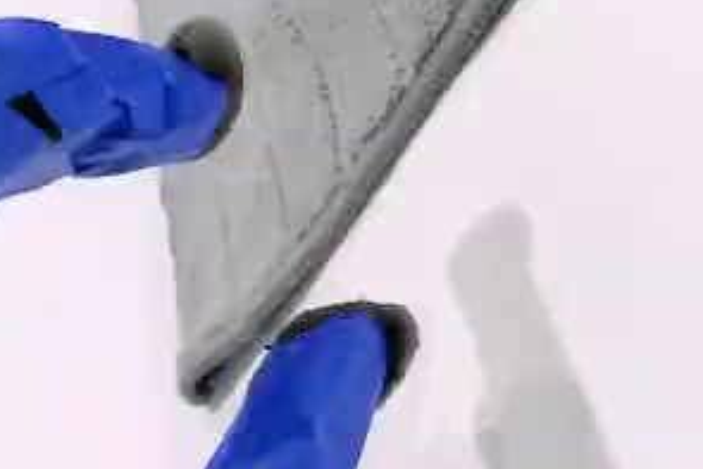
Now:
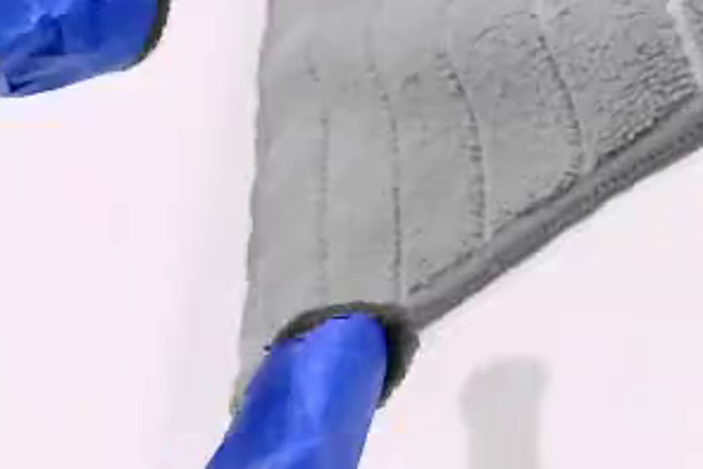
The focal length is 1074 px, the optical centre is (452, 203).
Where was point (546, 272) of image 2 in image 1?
[412, 163]
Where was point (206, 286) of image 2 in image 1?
[141, 298]
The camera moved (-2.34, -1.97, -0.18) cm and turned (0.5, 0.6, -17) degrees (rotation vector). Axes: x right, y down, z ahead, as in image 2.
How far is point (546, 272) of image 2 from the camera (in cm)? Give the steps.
Match in image 1: (412, 163)
Lens distortion: small
Corrected for the turn = (412, 163) rotated by (-0.5, -0.6, 17) degrees = (413, 161)
Parallax in x = 413 - 546 = -133 px
Pixels from centre = 413 - 452 = -39 px
Depth = (focal length · move right - pixels from centre · move ahead) / parallax = (1074 · (-2.34) - (-39) · (-0.18)) / (-133) = (-2513.16 - 7.02) / (-133) = -2520.18 / (-133) = 18.9 cm
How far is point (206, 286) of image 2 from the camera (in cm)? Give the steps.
Match in image 1: (141, 298)
Lens distortion: small
Corrected for the turn = (141, 298) rotated by (-0.5, -0.6, 17) degrees = (113, 211)
Parallax in x = 113 - 206 = -93 px
Pixels from centre = 113 - 452 = -339 px
Depth = (focal length · move right - pixels from centre · move ahead) / parallax = (1074 · (-2.34) - (-339) · (-0.18)) / (-93) = (-2513.16 - 61.02) / (-93) = -2574.18 / (-93) = 27.7 cm
